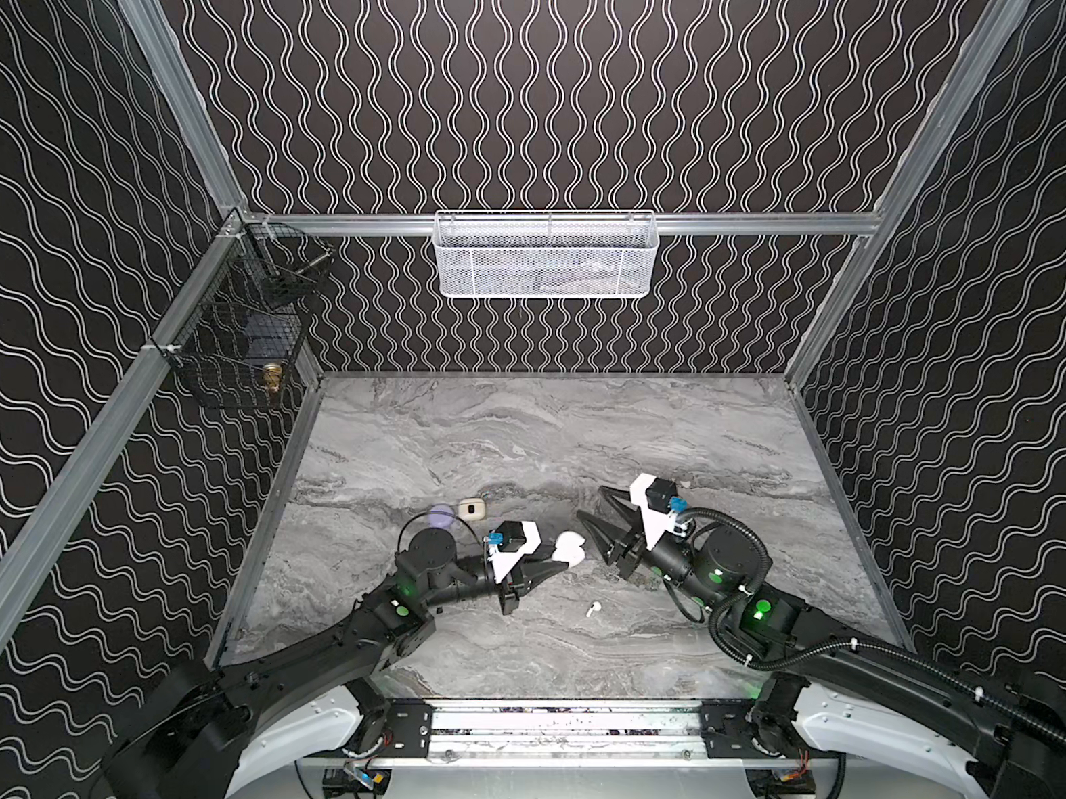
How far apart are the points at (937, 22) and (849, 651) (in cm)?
88.4
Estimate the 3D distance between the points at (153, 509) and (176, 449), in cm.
10.0
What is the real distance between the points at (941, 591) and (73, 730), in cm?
124.0
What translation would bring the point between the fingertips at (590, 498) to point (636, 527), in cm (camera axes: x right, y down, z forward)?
4.9, 2.7, -6.6
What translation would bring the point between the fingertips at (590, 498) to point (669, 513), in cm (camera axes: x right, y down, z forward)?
7.8, 0.2, -10.9
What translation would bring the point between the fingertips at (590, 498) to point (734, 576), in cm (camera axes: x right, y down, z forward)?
13.3, 6.1, -15.9
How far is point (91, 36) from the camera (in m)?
0.63
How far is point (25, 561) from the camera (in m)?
0.52
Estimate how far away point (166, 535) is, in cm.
76.3
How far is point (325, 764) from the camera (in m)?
0.73
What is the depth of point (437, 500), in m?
1.01
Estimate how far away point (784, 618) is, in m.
0.57
